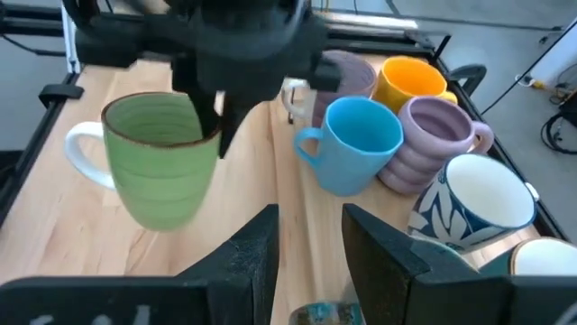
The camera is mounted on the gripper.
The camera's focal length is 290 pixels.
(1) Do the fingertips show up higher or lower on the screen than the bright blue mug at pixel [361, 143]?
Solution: In the camera image, the fingertips appear lower than the bright blue mug at pixel [361, 143].
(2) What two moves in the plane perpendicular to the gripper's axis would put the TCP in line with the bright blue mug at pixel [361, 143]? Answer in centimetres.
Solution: In the end effector's frame, pointing the fingers straight at the bright blue mug at pixel [361, 143] calls for a shift of 8.4 cm right and 4.8 cm down.
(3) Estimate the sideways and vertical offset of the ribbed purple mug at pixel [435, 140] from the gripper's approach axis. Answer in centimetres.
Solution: The gripper should go 14.8 cm right and 2.9 cm down.
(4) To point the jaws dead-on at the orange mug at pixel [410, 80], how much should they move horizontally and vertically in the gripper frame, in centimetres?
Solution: That's 16.6 cm right and 2.1 cm up.
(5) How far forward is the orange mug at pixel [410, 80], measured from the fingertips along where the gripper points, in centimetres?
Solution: 33.3 cm more.
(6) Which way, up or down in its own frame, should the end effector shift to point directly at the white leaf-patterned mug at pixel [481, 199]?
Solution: You'd move down.
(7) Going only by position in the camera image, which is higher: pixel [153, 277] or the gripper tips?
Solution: In the camera image, the gripper tips appear higher than pixel [153, 277].
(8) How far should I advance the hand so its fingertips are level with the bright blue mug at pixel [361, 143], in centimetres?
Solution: It's 25.5 cm.
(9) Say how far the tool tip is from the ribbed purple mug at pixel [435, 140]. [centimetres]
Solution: I'd put it at 25.2 cm.
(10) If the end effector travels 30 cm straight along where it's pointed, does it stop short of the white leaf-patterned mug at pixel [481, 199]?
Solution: No
